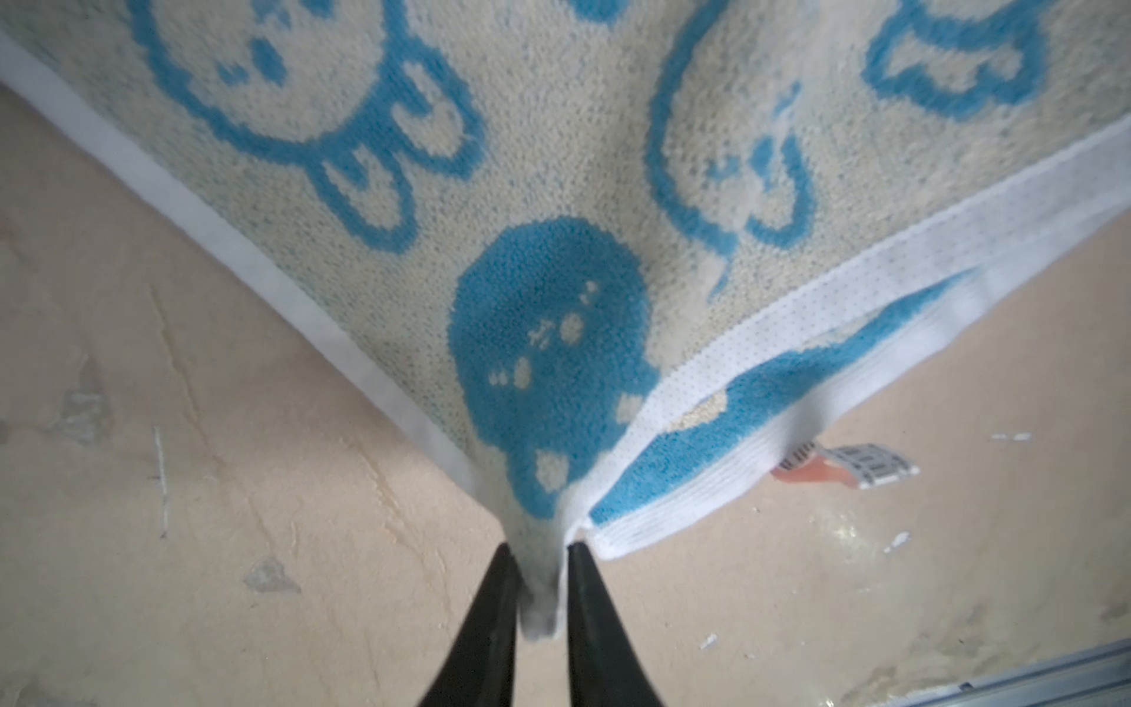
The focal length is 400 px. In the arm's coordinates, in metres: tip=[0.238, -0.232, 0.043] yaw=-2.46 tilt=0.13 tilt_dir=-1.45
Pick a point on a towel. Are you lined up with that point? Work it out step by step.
Towel: pixel (618, 229)
Where the gripper would land: (541, 570)
Error right in the picture ≈ 0.017 m
Error up in the picture ≈ 0.072 m
Picture right, in the arm's axes = (cos(yaw), sin(yaw)) = (cos(-2.46), sin(-2.46)) = (-0.777, -0.630)
Picture up, in the arm's axes = (-sin(yaw), cos(yaw)) = (0.630, -0.777)
Move = error right × picture right + error up × picture up = 0.017 × (-0.777, -0.630) + 0.072 × (0.630, -0.777) = (0.032, -0.067) m
Goal = tip + move = (0.238, -0.232) + (0.032, -0.067) = (0.270, -0.299) m
Distance to move = √(0.032² + (-0.067)²) = 0.074 m
Lined up (within 0.02 m)? 0.074 ≥ 0.02, so no
